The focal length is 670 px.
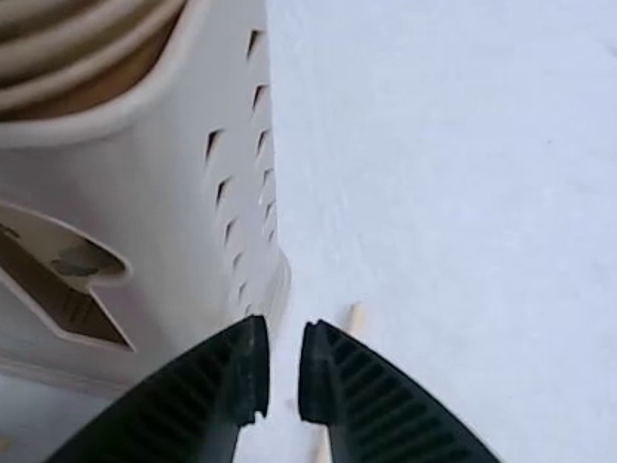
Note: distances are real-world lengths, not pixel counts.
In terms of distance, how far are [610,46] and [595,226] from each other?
98 mm

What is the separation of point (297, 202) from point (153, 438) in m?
0.18

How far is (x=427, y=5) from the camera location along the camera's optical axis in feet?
1.08

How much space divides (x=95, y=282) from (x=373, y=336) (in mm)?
125

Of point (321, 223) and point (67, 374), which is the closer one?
point (67, 374)

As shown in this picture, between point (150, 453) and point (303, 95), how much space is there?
0.744 ft

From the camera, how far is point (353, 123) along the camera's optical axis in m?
0.29

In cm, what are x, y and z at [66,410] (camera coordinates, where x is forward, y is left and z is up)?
(23.4, 8.5, -6.3)

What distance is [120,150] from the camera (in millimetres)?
102

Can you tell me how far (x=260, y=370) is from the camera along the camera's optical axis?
13.3 cm

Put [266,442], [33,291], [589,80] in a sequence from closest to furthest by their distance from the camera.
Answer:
1. [33,291]
2. [266,442]
3. [589,80]

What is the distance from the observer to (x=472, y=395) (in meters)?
0.23

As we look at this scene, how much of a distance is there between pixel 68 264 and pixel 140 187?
0.05 meters

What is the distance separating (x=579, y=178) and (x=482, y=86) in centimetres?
6.0

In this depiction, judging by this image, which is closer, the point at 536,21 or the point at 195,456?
the point at 195,456

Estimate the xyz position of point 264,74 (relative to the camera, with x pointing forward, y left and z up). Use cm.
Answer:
(15.5, 1.0, 3.6)

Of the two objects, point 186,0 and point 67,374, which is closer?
point 186,0

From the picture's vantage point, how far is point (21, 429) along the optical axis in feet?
0.76

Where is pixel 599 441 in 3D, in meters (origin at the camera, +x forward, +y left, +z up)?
(0.222, -0.098, -0.070)

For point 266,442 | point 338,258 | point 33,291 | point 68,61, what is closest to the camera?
point 68,61

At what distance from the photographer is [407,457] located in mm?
96

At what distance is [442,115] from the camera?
29.4cm

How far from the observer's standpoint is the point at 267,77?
0.521ft
